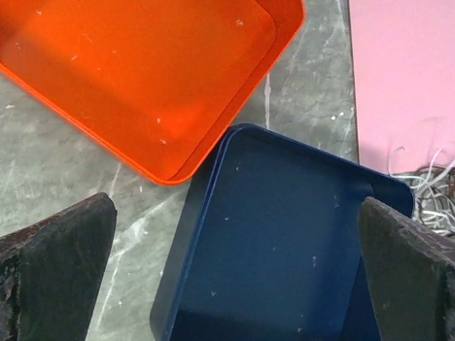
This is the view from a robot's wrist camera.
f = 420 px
With fingertips that can travel 40 centimeters in a straight line, would the gripper manage to reach the navy tray seen at x=262, y=313? Yes
Is the orange tray seen at x=133, y=15 within reach for the gripper fingertips if they can only go 40 centimeters in a straight line? Yes
